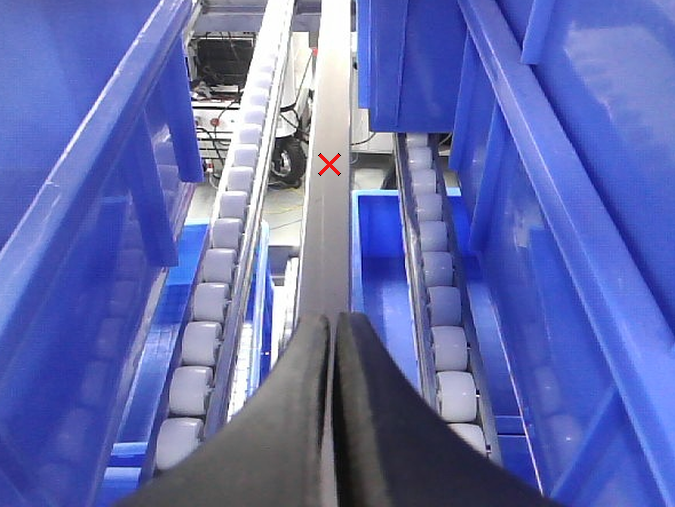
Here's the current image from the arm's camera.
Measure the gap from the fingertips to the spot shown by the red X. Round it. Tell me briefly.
The fingertips are 0.39 m from the spot shown by the red X.
